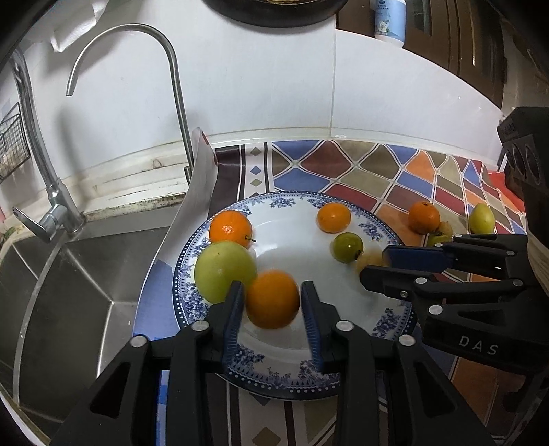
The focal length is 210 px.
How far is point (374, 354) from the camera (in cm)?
6.3
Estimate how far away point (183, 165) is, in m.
0.325
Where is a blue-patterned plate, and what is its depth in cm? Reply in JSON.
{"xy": [271, 363], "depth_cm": 12.0}
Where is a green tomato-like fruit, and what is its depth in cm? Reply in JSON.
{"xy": [223, 262], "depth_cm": 14.1}
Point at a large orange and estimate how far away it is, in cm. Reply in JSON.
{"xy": [229, 225], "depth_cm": 18.0}
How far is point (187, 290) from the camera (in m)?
0.160
